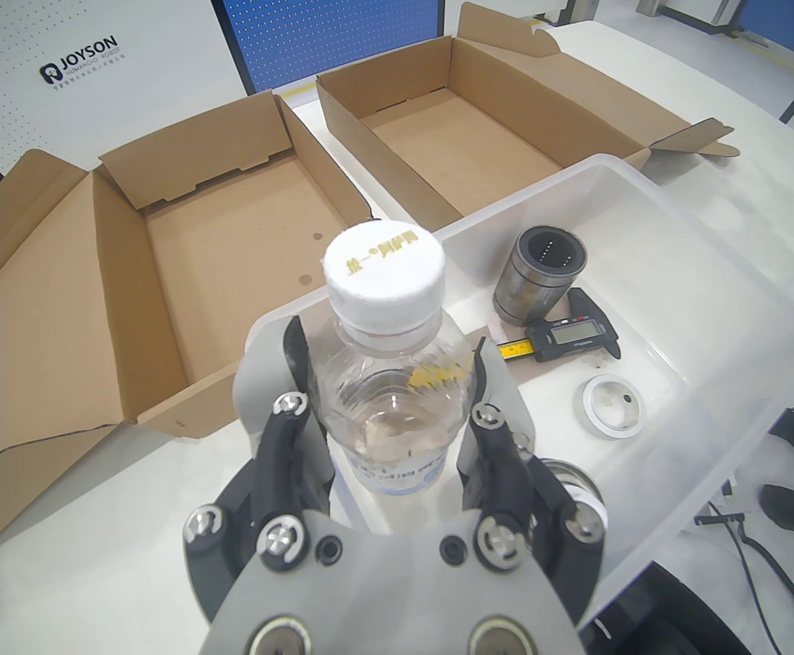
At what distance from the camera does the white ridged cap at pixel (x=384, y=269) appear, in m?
Approximately 0.081m.
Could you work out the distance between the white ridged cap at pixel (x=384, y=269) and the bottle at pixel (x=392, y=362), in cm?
Approximately 3.2cm.
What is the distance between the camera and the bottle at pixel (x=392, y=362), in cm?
Approximately 9.8cm.
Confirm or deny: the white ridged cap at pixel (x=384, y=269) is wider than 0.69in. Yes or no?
Yes.
